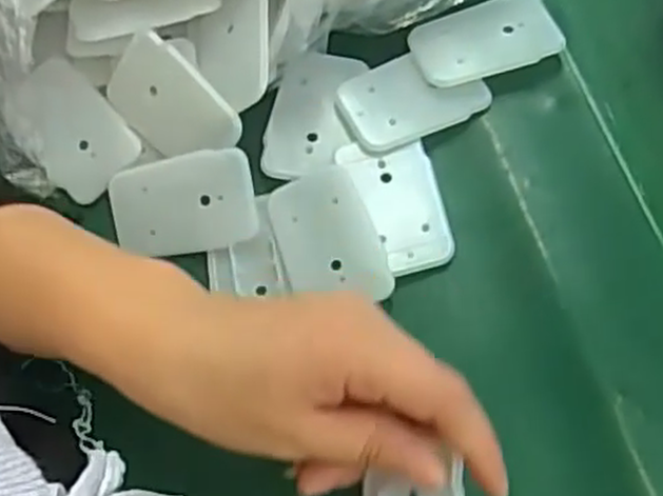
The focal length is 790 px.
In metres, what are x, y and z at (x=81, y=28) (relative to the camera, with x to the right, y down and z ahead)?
(-0.117, -0.103, 0.388)

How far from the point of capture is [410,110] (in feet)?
1.233

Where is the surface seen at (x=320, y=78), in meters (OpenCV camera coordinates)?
(-0.005, -0.081, 0.389)

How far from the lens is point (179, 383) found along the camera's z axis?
0.264 meters

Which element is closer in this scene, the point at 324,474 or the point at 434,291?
the point at 324,474

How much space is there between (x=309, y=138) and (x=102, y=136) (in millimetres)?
100

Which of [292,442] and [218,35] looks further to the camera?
[218,35]

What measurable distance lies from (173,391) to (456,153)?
0.187m

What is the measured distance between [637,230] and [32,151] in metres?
0.281

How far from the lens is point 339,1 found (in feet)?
1.233

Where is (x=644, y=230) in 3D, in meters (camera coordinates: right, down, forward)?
(0.144, -0.008, 0.358)

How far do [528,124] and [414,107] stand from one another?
2.12 inches

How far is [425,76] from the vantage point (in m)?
0.380

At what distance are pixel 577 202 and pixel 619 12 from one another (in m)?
0.103

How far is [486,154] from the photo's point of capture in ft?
1.232

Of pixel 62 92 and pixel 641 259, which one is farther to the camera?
pixel 62 92

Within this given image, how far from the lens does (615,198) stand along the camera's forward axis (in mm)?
363

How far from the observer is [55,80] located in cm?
39.6

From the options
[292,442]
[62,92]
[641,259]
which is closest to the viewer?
[292,442]

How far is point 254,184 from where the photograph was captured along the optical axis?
380 millimetres

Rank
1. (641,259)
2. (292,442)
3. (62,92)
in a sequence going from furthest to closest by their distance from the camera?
(62,92) > (641,259) > (292,442)

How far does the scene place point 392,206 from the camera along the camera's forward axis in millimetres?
363

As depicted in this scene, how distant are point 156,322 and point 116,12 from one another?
186 millimetres
